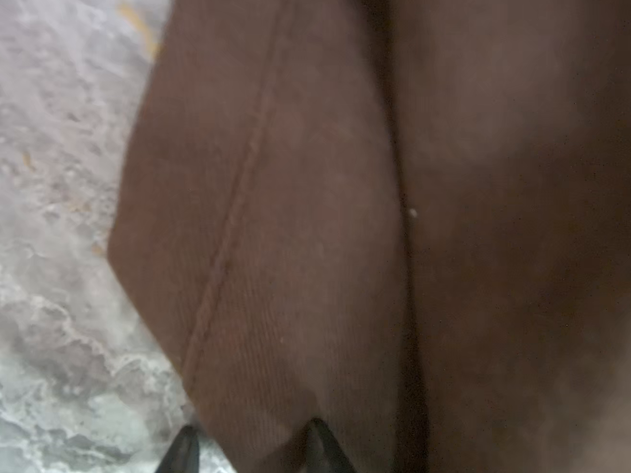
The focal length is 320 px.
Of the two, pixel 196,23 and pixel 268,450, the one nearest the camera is pixel 196,23.
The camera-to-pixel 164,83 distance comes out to 0.07 m.
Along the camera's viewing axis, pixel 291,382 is 0.09 m out.
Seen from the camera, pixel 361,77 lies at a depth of 0.08 m.
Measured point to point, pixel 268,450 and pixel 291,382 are 0.02 m apart.
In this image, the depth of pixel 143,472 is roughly 0.09 m.
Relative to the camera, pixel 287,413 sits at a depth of 0.09 m.
